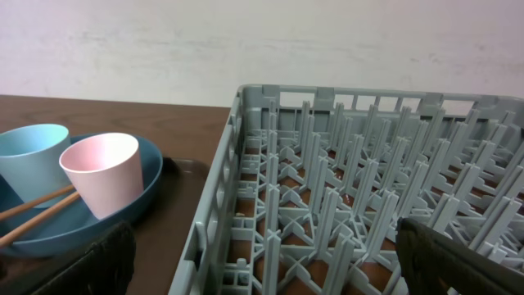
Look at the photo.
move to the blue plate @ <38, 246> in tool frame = Left 19.9 centimetres / down 10.8 centimetres / forward 10.4 centimetres
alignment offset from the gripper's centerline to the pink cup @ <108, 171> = Left 14.8 centimetres / down 5.8 centimetres
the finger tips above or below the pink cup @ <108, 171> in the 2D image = Below
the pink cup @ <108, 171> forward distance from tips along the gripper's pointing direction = 15.1 centimetres
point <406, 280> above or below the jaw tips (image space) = Below
